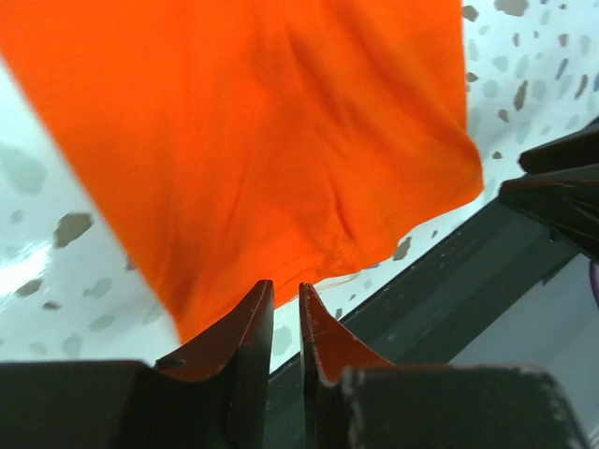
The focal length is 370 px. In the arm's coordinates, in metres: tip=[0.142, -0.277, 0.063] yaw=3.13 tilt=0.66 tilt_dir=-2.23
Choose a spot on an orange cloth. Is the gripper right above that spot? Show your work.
Orange cloth: at (250, 140)
Going straight down, the gripper lands at: (247, 244)
Offset right in the picture ≈ 0.003 m
Offset up in the picture ≈ 0.053 m
Picture right, in the arm's axes = (cos(yaw), sin(yaw)) = (cos(3.13), sin(3.13)) = (-1.000, 0.012)
Picture up, in the arm's axes = (-sin(yaw), cos(yaw)) = (-0.012, -1.000)
Move = offset right × picture right + offset up × picture up = 0.003 × (-1.000, 0.012) + 0.053 × (-0.012, -1.000) = (-0.004, -0.053) m
Goal = tip + move = (0.142, -0.277) + (-0.004, -0.053) = (0.138, -0.330) m
Distance to move = √((-0.004)² + (-0.053)²) = 0.053 m
Lined up (within 0.02 m)? 0.053 ≥ 0.02, so no
